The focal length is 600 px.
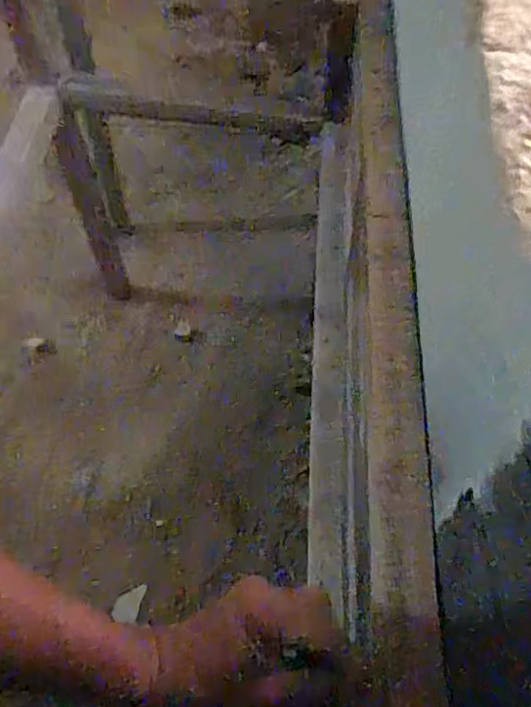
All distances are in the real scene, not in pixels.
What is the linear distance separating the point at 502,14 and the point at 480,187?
0.16 meters

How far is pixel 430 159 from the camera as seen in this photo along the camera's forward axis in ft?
1.29

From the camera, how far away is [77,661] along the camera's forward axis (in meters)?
0.34

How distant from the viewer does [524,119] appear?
14.00 inches

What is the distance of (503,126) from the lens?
0.36 meters

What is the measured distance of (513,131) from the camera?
1.165ft

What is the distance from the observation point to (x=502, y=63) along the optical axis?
38.6 cm

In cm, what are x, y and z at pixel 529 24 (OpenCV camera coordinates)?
(18.3, -22.7, 40.8)

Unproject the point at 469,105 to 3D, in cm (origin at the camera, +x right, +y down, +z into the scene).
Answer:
(13.3, -16.1, 38.6)

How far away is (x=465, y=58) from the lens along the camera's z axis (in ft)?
1.37

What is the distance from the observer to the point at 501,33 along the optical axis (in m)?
0.41

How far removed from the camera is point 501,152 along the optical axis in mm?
350

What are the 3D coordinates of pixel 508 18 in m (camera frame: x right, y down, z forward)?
(0.170, -0.233, 0.413)
